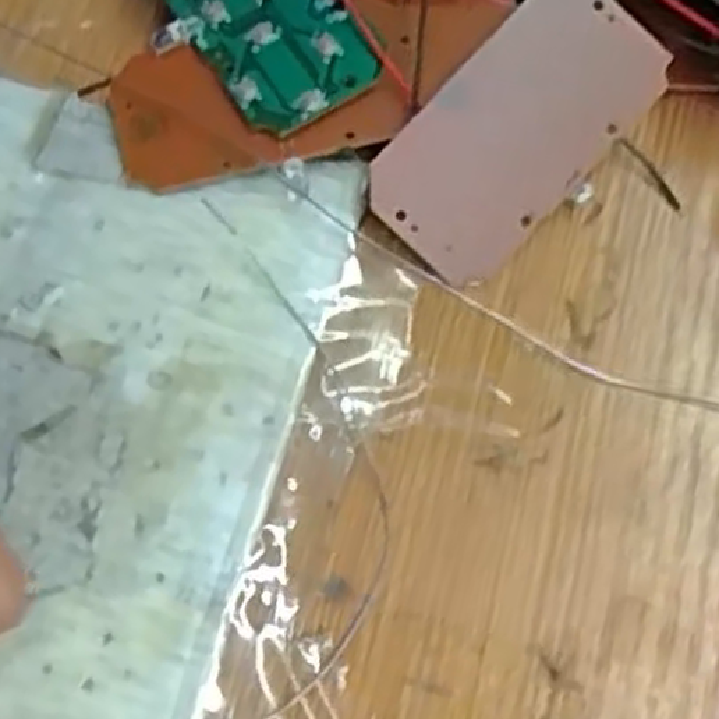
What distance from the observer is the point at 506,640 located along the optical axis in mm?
220

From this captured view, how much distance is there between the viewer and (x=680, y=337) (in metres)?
0.255

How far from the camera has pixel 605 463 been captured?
0.241 metres

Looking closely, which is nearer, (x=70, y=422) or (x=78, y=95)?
(x=70, y=422)

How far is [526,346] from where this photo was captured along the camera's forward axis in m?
0.251

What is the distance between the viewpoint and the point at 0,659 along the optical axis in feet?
0.670

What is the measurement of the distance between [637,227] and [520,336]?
4.2 centimetres

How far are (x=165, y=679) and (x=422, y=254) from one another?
11.2 cm

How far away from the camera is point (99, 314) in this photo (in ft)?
0.788

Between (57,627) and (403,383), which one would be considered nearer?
(57,627)

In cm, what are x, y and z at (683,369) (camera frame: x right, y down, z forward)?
(7.0, 0.3, 25.2)

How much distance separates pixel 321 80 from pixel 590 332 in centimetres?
8.6

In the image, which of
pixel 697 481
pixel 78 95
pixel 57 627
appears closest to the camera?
pixel 57 627

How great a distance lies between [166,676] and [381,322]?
0.092 metres

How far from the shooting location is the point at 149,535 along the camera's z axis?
0.218 metres

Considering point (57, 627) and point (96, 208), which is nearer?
point (57, 627)

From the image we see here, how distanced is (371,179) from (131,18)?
8.2 centimetres

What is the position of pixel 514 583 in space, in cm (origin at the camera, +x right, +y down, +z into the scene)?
(3.1, 4.6, 22.6)

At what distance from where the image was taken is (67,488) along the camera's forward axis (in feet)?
0.728

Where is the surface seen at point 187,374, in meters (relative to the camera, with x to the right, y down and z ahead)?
(-0.037, 0.003, 0.235)

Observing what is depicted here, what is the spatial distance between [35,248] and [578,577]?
13.9cm

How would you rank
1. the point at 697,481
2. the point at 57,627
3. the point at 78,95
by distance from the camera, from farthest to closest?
the point at 78,95, the point at 697,481, the point at 57,627

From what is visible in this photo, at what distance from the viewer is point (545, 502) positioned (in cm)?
23.6
